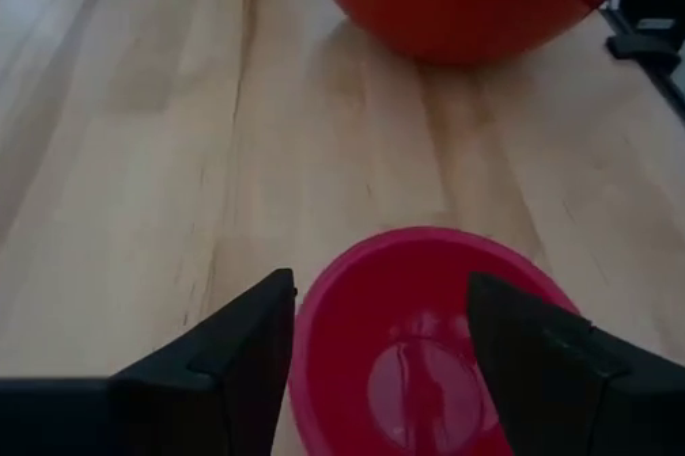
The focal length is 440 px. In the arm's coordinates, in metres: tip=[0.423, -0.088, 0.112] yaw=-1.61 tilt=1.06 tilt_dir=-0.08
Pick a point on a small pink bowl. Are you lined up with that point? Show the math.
Small pink bowl: pixel (435, 341)
Where the gripper would land if lowered straight down: (357, 413)
Offset right in the image: about 0.040 m
Offset up in the image: about 0.038 m
Image right, in the arm's axes = (cos(yaw), sin(yaw)) = (cos(-1.61), sin(-1.61)) = (-0.039, -0.999)
Image up, in the arm's axes = (-sin(yaw), cos(yaw)) = (0.999, -0.039)
Move = offset right * image right + offset up * image up = 0.040 * (-0.039, -0.999) + 0.038 * (0.999, -0.039) = (0.036, -0.041) m
Goal = tip + move = (0.423, -0.088) + (0.036, -0.041) = (0.459, -0.129) m
Length of the move = sqrt(0.036^2 + (-0.041)^2) = 0.055 m
Lined up (within 0.02 m)? 0.055 >= 0.02, so no
